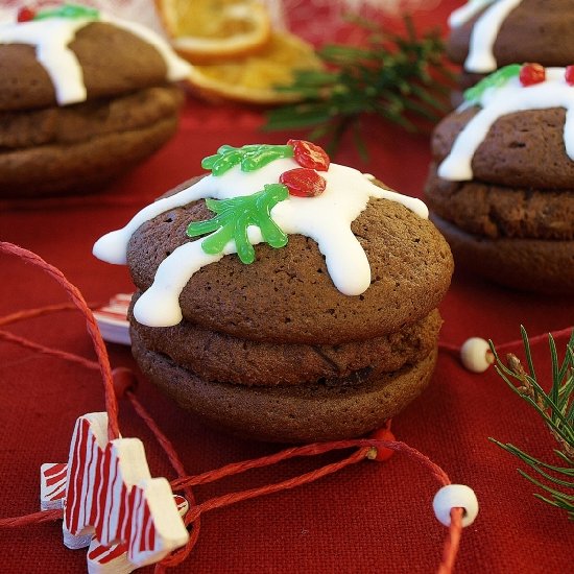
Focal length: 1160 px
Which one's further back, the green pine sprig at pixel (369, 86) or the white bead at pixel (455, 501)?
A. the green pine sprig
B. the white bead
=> A
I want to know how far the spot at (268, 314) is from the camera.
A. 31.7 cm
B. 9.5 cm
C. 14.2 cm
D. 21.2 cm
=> D
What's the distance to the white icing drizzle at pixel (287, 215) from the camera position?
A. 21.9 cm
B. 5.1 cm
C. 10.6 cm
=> A
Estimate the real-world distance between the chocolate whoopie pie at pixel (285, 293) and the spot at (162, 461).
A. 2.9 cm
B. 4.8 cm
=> B
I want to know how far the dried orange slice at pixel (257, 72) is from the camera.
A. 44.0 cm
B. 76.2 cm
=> A
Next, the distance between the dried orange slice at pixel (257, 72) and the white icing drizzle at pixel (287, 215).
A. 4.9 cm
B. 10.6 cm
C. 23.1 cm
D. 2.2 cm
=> C
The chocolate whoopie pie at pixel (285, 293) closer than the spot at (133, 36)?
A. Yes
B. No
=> A
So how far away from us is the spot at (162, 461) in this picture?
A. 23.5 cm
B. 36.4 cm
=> A
